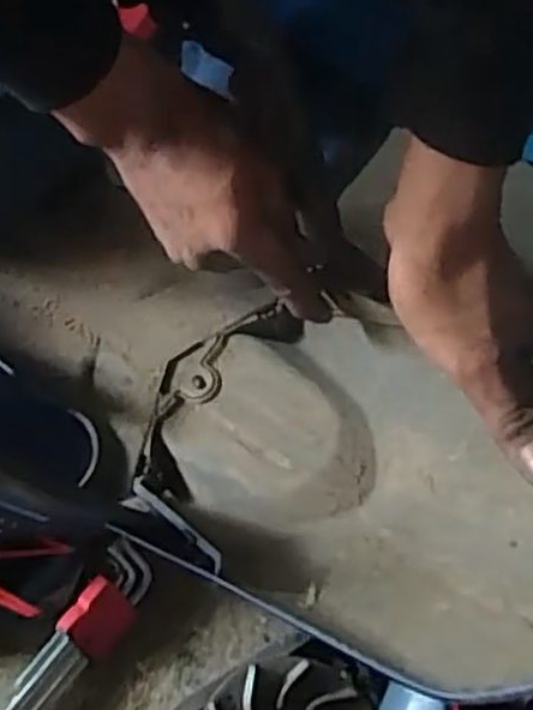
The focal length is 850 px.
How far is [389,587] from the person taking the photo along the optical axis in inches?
14.69

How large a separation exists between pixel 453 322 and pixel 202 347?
0.672ft

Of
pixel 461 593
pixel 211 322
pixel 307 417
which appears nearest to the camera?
pixel 461 593

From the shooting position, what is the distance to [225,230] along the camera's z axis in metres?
0.387

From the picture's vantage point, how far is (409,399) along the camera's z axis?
43.8 centimetres

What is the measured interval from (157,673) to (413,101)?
0.507 meters

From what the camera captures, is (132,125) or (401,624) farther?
(132,125)

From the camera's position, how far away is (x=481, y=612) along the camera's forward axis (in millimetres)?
322

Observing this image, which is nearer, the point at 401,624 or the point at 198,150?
the point at 401,624

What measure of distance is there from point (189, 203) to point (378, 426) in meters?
0.158

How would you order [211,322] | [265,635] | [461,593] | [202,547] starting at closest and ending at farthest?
[461,593] < [202,547] < [211,322] < [265,635]

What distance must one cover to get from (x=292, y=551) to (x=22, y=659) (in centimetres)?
35.4

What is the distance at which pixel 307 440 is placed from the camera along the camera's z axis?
0.462 meters

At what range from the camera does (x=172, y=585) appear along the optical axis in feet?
2.283

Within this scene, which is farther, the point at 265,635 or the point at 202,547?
the point at 265,635

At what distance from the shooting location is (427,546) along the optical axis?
15.09 inches

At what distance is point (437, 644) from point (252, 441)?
18.6 centimetres

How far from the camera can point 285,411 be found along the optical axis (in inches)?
18.81

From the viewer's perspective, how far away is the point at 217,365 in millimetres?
511

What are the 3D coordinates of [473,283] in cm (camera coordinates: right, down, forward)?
(8.3, -2.9, 34.8)

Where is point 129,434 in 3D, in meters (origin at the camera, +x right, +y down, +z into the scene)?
(-0.082, 0.047, 0.499)

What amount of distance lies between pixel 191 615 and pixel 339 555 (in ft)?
1.043

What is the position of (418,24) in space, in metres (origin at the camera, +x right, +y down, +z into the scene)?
(0.053, -0.117, 0.301)
